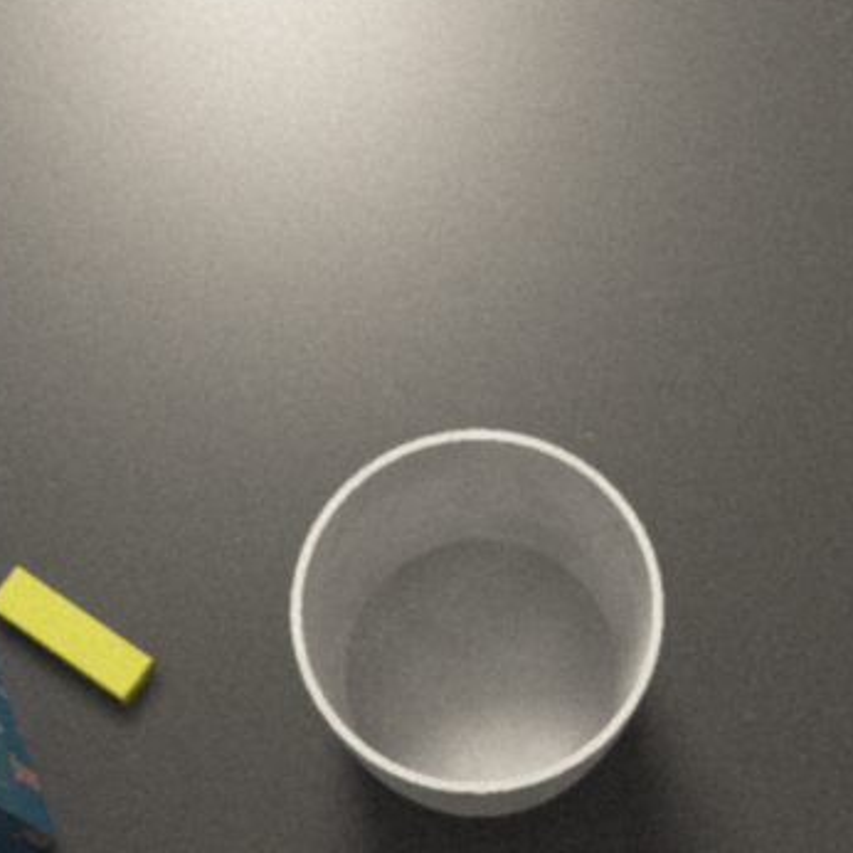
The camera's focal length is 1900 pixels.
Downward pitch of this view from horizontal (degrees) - 70 deg
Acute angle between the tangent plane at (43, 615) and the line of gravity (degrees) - 90 deg
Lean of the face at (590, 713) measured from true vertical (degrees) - 90 deg
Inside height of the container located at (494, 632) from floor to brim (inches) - 4 inches
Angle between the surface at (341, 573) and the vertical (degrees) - 4 deg
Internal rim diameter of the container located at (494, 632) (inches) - 4 inches
